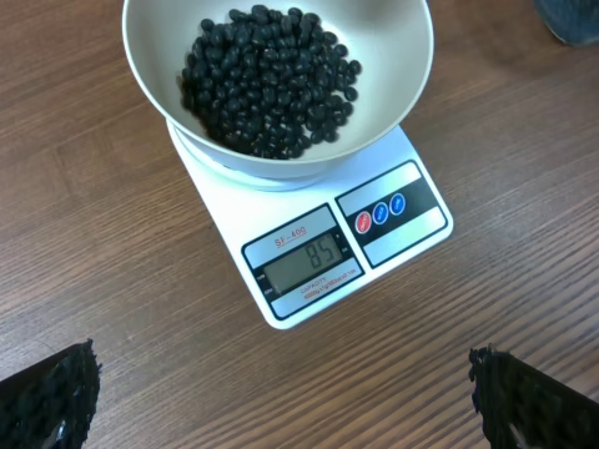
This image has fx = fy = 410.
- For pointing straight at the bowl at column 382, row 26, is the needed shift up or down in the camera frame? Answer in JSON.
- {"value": "up"}
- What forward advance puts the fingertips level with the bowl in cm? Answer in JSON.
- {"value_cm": 22.3}
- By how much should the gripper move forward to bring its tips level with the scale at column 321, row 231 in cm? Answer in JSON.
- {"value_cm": 17.5}
